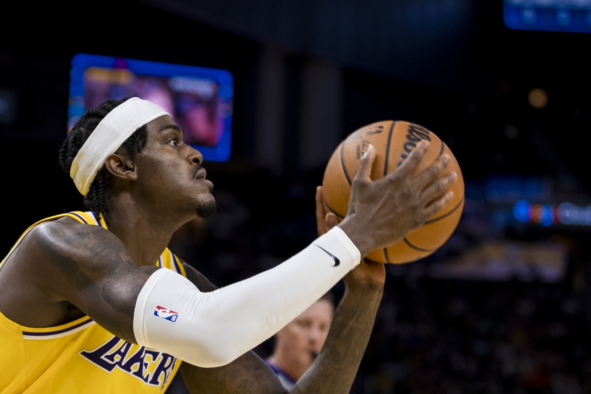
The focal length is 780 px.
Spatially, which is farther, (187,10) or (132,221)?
(187,10)

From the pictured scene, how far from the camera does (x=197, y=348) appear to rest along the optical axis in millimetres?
1907

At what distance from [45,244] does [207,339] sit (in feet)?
1.97

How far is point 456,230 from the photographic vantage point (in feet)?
62.4

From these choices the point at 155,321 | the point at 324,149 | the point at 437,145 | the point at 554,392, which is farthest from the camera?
the point at 324,149

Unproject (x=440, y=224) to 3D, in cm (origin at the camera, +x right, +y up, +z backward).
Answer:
(44, -8, -236)

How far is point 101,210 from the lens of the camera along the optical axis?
2.47m

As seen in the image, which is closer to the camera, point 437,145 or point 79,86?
point 437,145

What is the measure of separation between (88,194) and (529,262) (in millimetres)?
17873

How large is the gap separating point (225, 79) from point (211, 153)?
169 centimetres

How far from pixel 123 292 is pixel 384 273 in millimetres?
828

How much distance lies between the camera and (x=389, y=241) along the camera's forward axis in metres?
2.10

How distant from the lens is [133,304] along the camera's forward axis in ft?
6.46

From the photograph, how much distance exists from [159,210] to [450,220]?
91cm

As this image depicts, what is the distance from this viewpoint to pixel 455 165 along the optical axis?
237 cm

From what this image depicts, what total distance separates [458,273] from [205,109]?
23.6 feet

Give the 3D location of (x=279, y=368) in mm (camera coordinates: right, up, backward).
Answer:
(-82, -857, -3886)

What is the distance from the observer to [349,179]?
240cm

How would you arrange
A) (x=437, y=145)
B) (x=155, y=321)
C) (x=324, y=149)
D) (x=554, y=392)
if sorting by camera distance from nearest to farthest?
(x=155, y=321), (x=437, y=145), (x=554, y=392), (x=324, y=149)

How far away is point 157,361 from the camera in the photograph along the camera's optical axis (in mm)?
2460

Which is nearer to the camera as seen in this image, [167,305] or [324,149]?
[167,305]

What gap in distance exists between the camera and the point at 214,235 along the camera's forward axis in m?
16.8

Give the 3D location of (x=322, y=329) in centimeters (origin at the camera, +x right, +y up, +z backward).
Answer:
(13, -66, -388)
